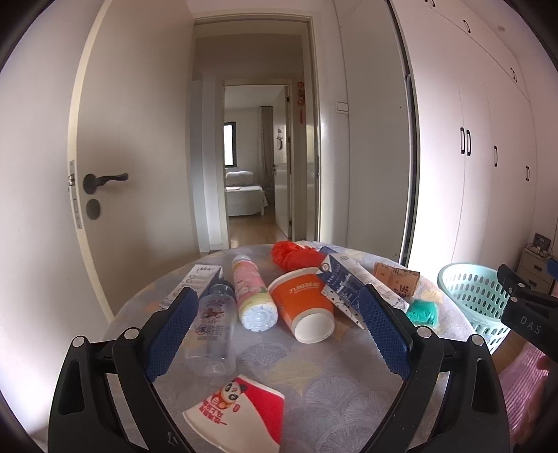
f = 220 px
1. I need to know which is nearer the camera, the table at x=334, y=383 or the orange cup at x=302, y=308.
The table, by the look of it.
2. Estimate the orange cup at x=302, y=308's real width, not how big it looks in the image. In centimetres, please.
Roughly 6.6 cm.
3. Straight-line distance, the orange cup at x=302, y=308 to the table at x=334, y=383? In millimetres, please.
Straight line: 102 mm.
